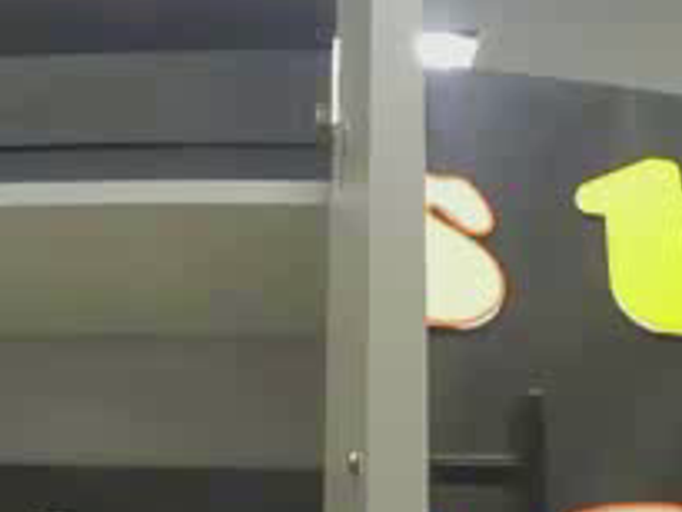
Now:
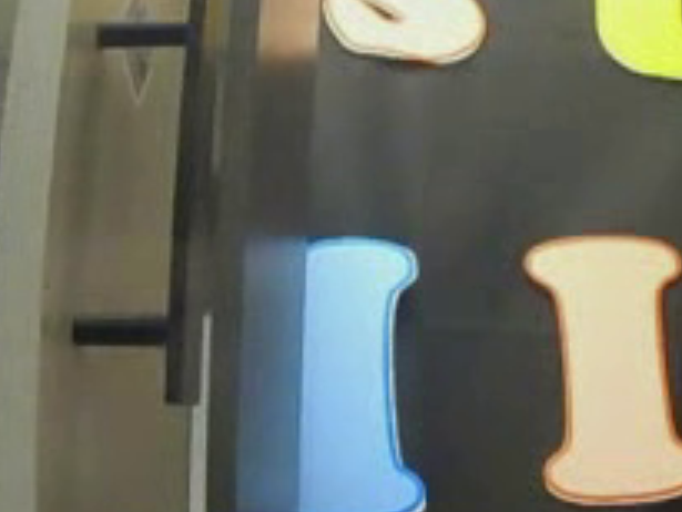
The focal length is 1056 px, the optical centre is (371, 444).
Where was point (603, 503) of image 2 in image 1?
out of view
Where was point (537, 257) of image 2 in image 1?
out of view
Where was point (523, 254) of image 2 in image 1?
out of view
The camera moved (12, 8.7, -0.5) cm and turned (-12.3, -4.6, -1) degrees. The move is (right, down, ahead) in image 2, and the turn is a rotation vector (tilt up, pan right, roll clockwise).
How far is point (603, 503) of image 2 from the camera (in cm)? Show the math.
In image 1: out of view, so can't triangulate
Depth by eye ≈ 105.8 cm
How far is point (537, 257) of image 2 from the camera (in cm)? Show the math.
In image 1: out of view, so can't triangulate
Depth by eye ≈ 106.4 cm
